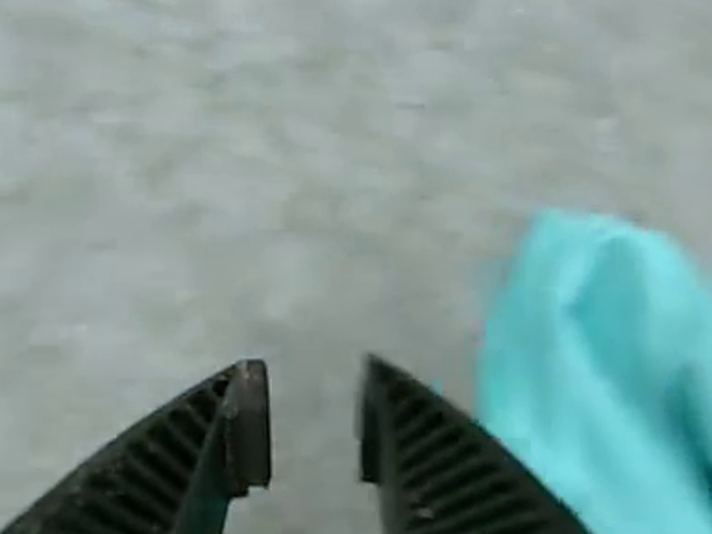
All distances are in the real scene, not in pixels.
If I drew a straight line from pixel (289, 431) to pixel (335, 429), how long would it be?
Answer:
~12 millimeters
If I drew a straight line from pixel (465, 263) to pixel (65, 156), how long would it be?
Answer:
~108 millimeters
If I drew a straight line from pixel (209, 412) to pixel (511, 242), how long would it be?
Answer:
~144 millimeters
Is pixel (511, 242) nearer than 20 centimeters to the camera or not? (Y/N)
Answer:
N
